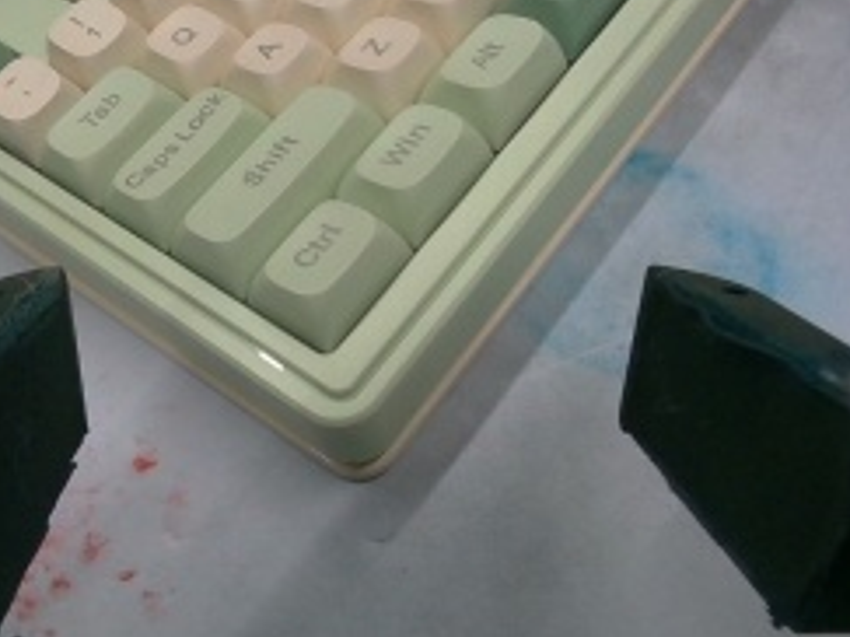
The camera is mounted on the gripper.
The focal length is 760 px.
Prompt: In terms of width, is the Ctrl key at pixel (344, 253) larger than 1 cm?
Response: Yes

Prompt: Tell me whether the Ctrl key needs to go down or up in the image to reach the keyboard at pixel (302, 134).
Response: up

